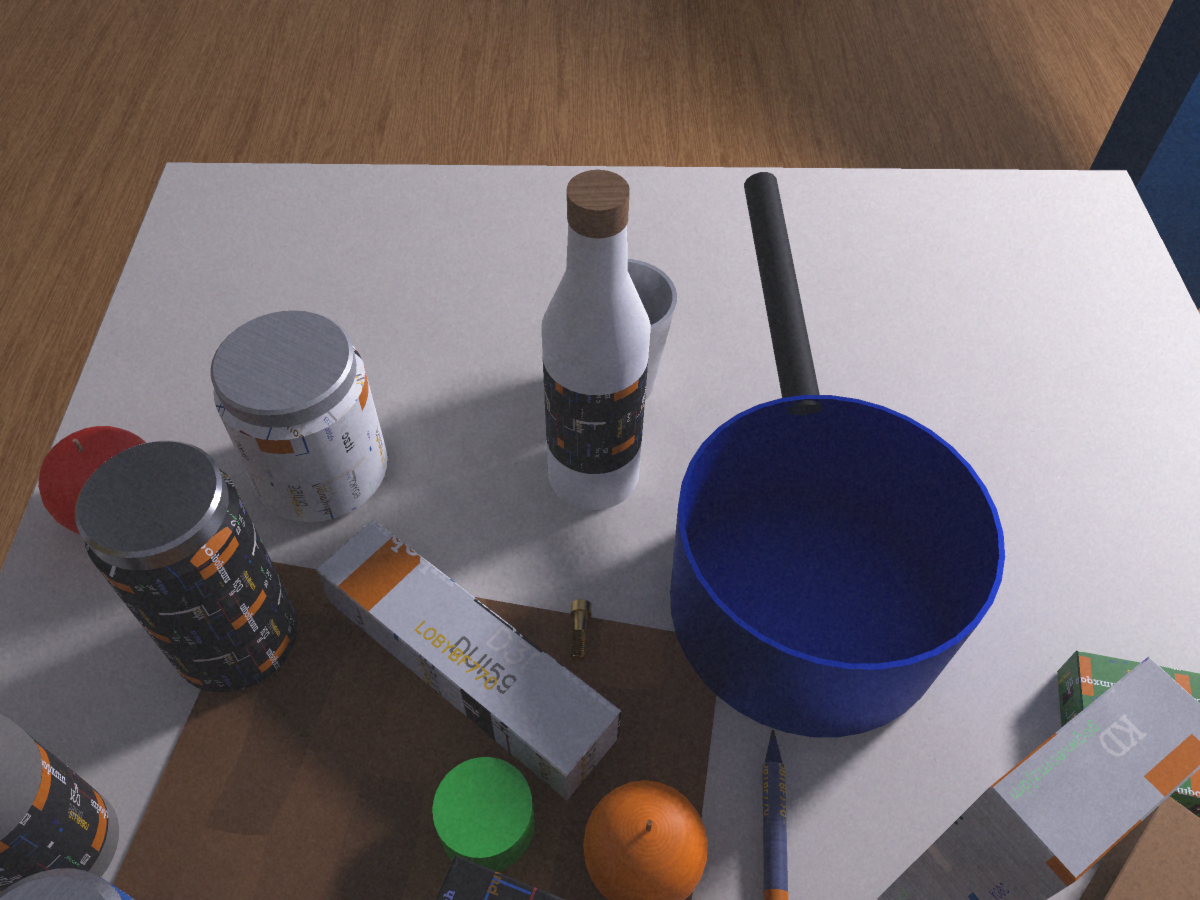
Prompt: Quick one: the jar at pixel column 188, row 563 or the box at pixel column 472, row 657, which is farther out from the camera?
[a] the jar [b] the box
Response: [b] the box

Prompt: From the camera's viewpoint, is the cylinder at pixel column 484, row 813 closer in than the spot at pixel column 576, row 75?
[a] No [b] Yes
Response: [b] Yes

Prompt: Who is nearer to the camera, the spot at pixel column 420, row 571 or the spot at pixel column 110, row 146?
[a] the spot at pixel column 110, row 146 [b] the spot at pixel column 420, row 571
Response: [b] the spot at pixel column 420, row 571

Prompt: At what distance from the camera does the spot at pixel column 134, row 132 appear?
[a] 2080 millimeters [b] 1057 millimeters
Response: [a] 2080 millimeters

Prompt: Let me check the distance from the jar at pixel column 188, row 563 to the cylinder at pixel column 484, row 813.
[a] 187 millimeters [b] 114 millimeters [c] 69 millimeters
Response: [a] 187 millimeters

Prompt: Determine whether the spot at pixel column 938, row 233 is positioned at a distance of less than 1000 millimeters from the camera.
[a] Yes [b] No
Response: [a] Yes

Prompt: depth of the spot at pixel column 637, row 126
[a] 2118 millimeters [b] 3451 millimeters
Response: [a] 2118 millimeters

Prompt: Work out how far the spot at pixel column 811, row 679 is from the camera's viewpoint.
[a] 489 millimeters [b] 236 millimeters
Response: [a] 489 millimeters

